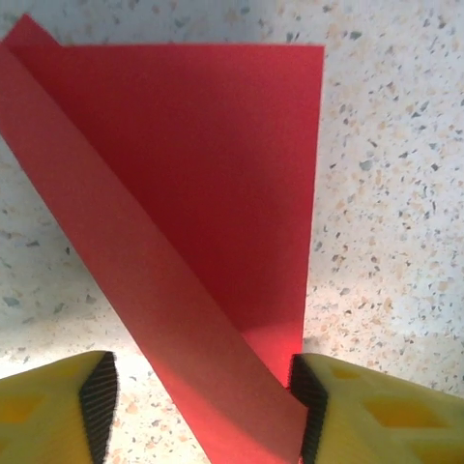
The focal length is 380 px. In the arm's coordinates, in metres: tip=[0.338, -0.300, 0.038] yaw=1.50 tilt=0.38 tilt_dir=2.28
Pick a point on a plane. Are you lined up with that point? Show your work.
Plane: pixel (208, 193)
Where the gripper would land: (203, 369)
Error right in the picture: about 0.007 m
Error up in the picture: about 0.042 m
Picture right, in the arm's axes = (cos(yaw), sin(yaw)) = (cos(1.50), sin(1.50)) = (0.071, 0.997)
Picture up, in the arm's axes = (-sin(yaw), cos(yaw)) = (-0.997, 0.071)
Move = error right * picture right + error up * picture up = 0.007 * (0.071, 0.997) + 0.042 * (-0.997, 0.071) = (-0.041, 0.010) m
New position = tip + move = (0.338, -0.300) + (-0.041, 0.010) = (0.297, -0.290) m
Length of the move = sqrt((-0.041)^2 + 0.010^2) = 0.042 m
Lined up (within 0.02 m)? 0.042 >= 0.02, so no
